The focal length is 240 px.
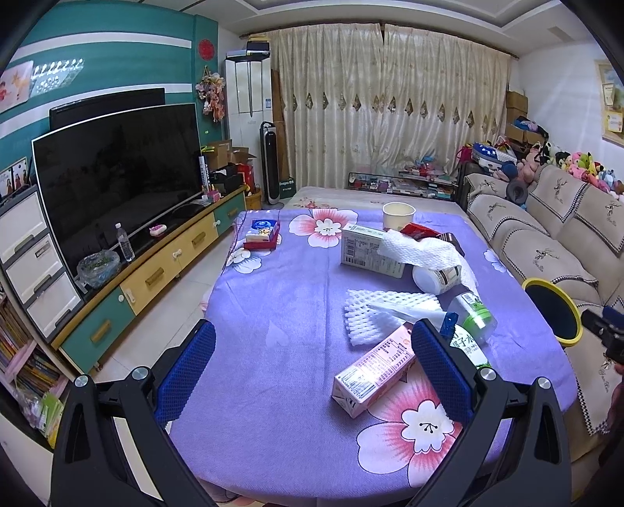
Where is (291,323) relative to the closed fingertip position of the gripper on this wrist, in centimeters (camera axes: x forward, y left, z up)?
(19.9, 2.5, -5.8)

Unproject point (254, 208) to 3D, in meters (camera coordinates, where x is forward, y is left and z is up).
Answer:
(2.429, 0.578, 0.507)

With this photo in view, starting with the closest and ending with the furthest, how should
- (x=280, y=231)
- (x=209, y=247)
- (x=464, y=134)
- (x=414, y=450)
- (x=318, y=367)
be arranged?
(x=414, y=450) → (x=318, y=367) → (x=280, y=231) → (x=209, y=247) → (x=464, y=134)

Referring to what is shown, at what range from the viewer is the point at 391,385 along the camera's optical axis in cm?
23.4

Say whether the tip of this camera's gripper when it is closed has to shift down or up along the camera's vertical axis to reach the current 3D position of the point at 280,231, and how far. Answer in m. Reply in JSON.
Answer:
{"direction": "up", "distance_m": 0.095}

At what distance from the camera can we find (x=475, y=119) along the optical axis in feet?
6.558

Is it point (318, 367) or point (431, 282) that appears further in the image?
point (431, 282)

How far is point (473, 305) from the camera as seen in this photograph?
27.3cm

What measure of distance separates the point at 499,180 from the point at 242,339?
2.494 metres

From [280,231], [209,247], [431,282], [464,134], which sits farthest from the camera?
[464,134]

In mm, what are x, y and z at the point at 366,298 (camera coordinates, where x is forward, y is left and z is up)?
(334, -80, -59)

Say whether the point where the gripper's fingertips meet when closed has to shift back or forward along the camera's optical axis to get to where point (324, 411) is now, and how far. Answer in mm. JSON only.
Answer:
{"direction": "forward", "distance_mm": 89}

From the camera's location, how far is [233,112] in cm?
215.0

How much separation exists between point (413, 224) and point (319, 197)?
2.103 m

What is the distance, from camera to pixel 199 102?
184.5 cm

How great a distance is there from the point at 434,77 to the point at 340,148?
5.015 ft

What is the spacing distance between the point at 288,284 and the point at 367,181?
249.4cm

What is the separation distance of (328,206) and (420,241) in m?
1.844

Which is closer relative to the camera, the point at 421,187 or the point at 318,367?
the point at 318,367

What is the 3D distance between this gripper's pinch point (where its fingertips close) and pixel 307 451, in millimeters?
166

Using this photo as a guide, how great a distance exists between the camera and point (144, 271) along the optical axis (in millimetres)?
1180

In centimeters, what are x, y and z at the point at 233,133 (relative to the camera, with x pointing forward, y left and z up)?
(226.9, 83.6, 135.1)

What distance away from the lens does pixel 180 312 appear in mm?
1296

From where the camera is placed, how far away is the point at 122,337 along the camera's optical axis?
106.0 centimetres

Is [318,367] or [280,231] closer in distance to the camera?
[318,367]

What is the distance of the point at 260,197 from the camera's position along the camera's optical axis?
8.213 ft

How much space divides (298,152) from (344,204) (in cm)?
113.6
